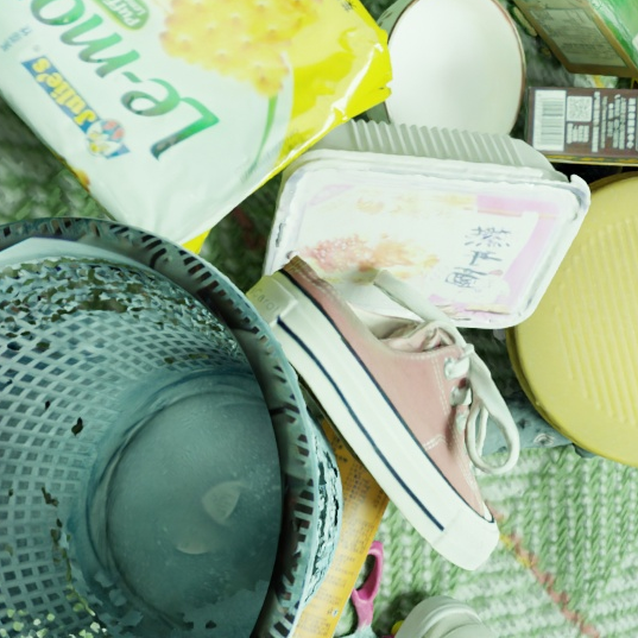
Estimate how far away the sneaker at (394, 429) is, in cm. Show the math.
Edge pixels: (290, 259), (495, 546)
True size across the line of sight ≈ 19.1 cm
Size in the image = √((495 − 290)² + (546 − 259)²) = 353 px
Focal length ≈ 1090 px
Depth = focal length × true size / size in the image = 1090 × 19.1 / 353 = 59.0 cm
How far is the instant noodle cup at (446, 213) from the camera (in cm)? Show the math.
Edge pixels: (284, 173), (567, 252)
True size across the line of sight ≈ 17.1 cm
Size in the image = √((567 − 284)² + (252 − 173)²) = 294 px
Depth = focal length × true size / size in the image = 1090 × 17.1 / 294 = 63.4 cm
